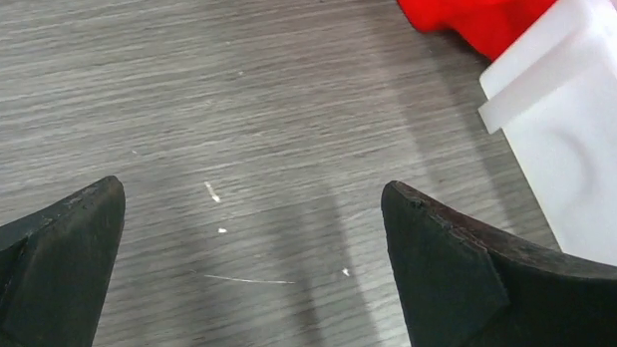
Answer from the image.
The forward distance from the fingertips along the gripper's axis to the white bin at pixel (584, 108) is 3.4 cm.
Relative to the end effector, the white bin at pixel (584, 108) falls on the right.
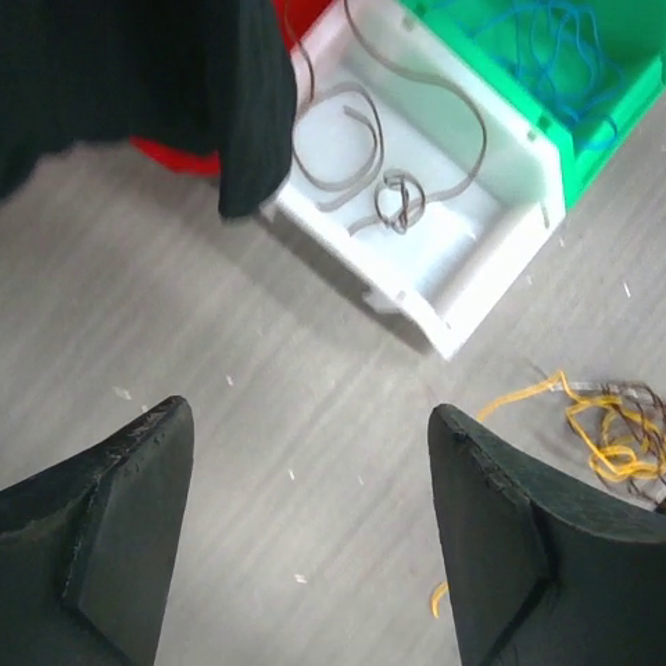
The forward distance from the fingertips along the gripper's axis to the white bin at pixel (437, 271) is 20.4 cm.
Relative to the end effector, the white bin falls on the right.
